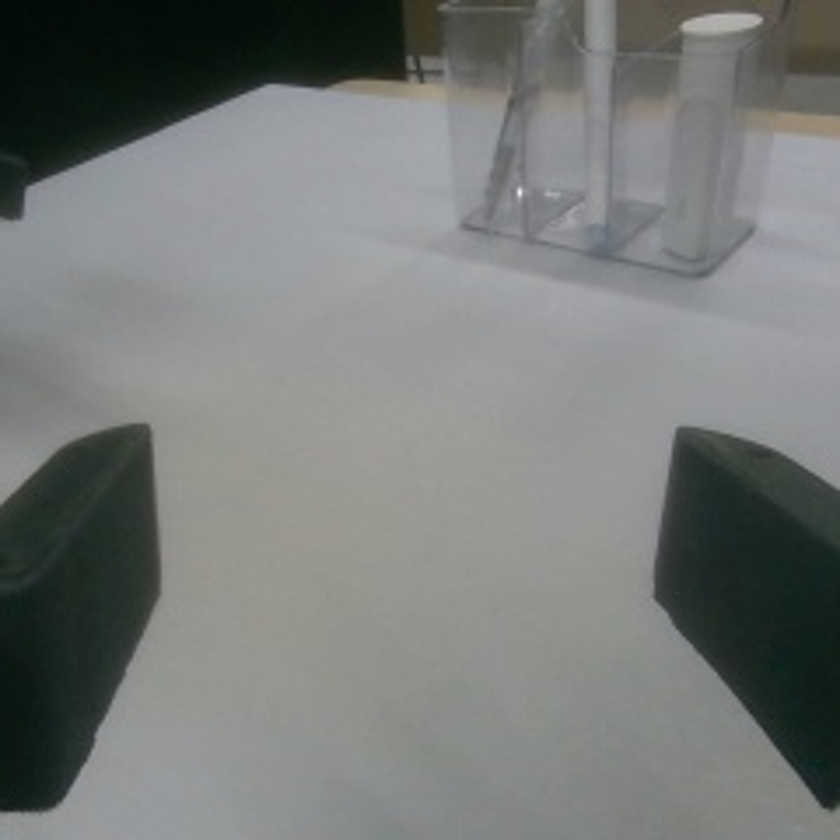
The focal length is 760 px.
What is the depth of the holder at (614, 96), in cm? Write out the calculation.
Actual size: about 13.0 cm
Edge pixels: (453, 138), (768, 138)
Size in the image = 768 - 453 = 315 px
Depth = focal length * actual size / size in the image = 760 * 13.0 / 315 = 31.4 cm
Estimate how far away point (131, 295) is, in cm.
38.5
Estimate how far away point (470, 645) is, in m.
0.193
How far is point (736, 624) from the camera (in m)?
0.082
